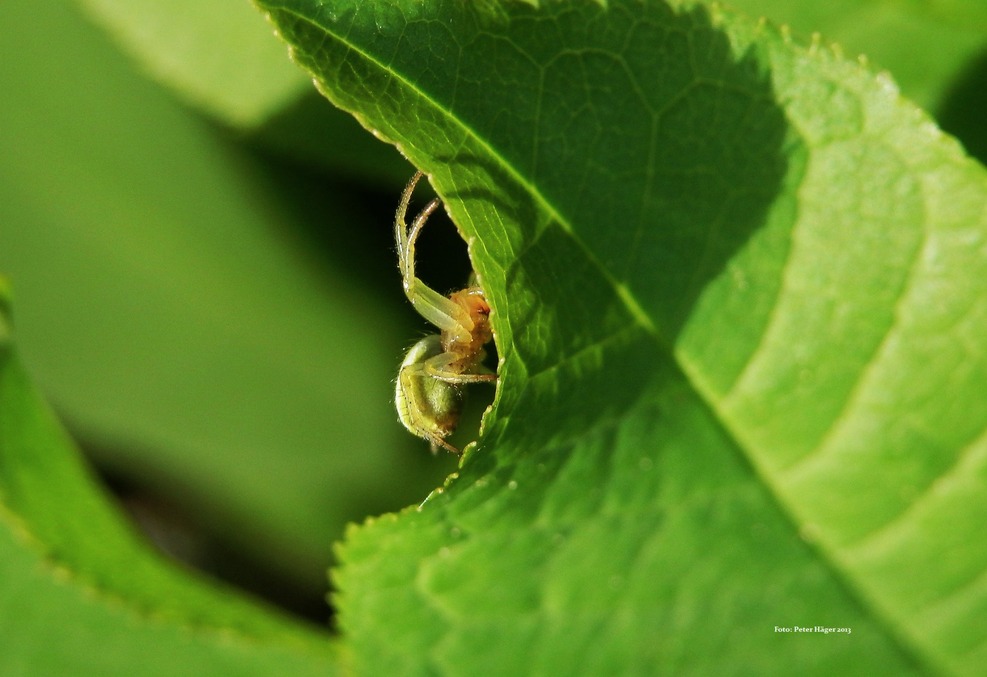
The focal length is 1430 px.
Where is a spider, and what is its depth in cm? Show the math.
Location: (443, 350)
Endpoints: (419, 172), (449, 450)
Size in pixels = √((449 − 419)² + (450 − 172)²) = 280 px
Physical size ≈ 1.2 cm
Distance = focal length × physical size ÷ size in pixels = 1430 × 1.2 ÷ 280 = 6.1 cm
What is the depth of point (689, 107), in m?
0.043
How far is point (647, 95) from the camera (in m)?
0.043
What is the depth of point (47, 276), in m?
0.071
